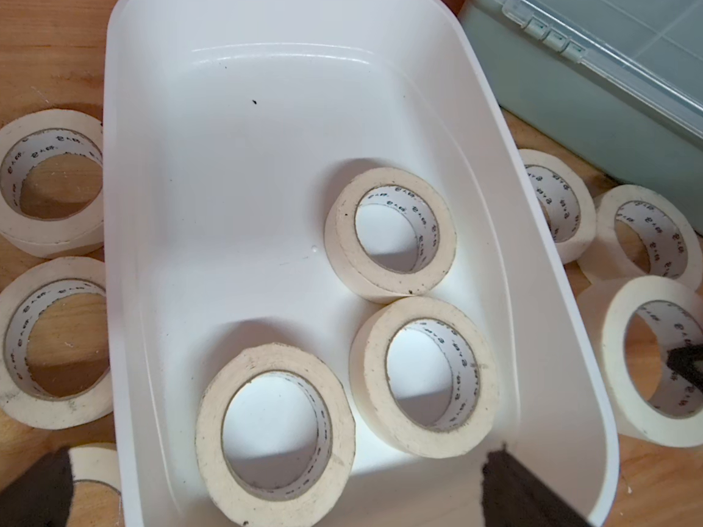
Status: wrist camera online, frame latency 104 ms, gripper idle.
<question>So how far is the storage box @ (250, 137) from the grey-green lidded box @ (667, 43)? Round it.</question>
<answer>About 37 cm</answer>
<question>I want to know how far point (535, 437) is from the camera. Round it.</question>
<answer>About 37 cm</answer>
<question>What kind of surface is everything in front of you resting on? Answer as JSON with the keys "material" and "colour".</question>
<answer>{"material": "wood or wood-look", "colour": "orange-brown"}</answer>
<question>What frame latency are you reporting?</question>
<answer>My frame latency is 104 ms.</answer>
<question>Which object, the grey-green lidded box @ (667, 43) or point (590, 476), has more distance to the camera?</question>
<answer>The grey-green lidded box @ (667, 43)</answer>
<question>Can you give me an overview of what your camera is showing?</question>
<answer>I'm looking down at a white plastic tub with three rolls of cream-coloured tape in it. More rolls of similar tape lie outside the tub on both sides, and a grey-green box with a clear-looking lid is at the top right. Dark, blurry shapes, probably parts of my gripper, show along the bottom edge.</answer>
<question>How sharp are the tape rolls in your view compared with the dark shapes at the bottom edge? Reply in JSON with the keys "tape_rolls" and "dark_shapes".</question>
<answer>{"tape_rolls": "fairly sharp", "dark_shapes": "blurry"}</answer>
